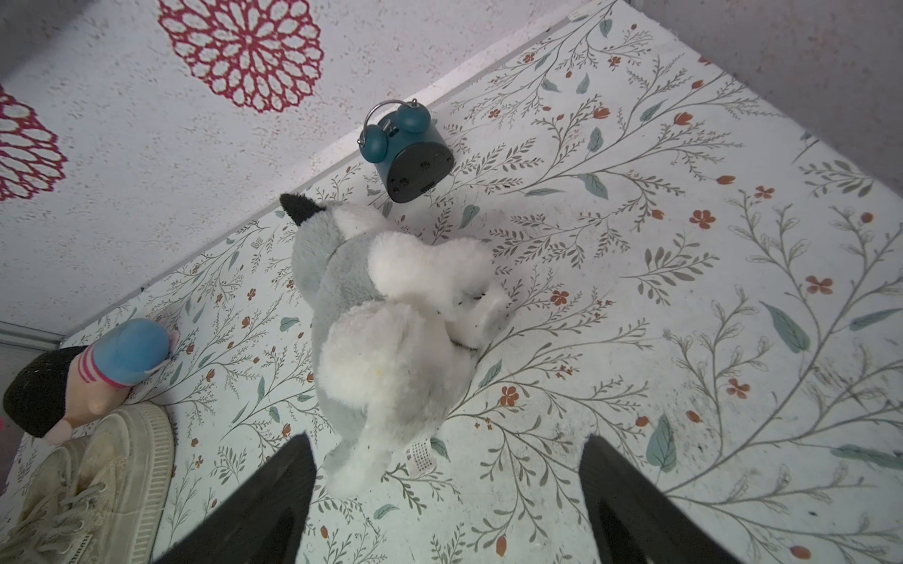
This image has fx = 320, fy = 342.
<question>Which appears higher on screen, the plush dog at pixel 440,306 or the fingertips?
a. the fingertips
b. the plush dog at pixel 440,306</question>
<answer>b</answer>
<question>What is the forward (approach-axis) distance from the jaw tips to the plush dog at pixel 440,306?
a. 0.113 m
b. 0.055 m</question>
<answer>a</answer>
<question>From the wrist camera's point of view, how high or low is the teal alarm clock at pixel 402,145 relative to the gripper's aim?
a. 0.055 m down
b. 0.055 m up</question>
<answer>b</answer>
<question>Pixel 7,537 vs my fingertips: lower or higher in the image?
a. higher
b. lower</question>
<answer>b</answer>
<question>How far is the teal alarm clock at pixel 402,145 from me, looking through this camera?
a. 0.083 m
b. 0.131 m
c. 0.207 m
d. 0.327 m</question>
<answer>d</answer>
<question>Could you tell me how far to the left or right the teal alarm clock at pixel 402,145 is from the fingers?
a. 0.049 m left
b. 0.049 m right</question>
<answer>a</answer>
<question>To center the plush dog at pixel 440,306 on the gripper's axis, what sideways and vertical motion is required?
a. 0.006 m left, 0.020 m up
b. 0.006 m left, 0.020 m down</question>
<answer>b</answer>
